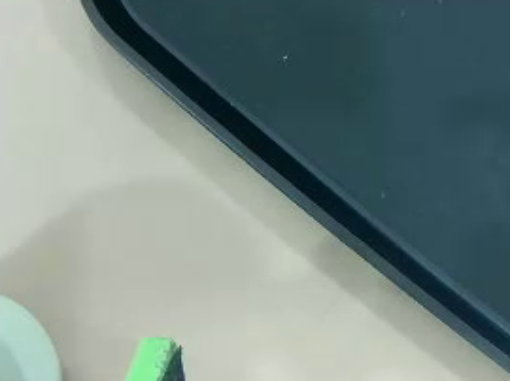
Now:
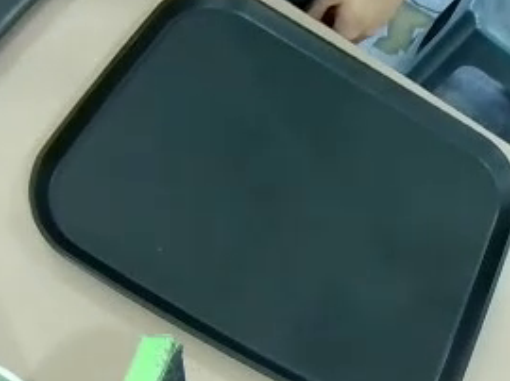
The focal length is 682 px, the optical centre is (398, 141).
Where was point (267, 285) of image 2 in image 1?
[463, 152]
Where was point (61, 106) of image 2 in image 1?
out of view
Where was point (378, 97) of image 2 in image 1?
out of view
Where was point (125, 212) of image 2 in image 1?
out of view
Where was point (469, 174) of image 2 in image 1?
out of view
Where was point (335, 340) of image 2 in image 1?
out of view
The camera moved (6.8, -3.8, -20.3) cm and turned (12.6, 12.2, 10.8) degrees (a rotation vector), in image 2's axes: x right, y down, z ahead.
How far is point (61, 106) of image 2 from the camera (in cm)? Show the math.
Match in image 1: out of view, so can't triangulate
Depth by eye ≈ 47.0 cm
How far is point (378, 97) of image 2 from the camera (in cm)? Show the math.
Match in image 1: out of view, so can't triangulate
Depth by eye ≈ 57.2 cm
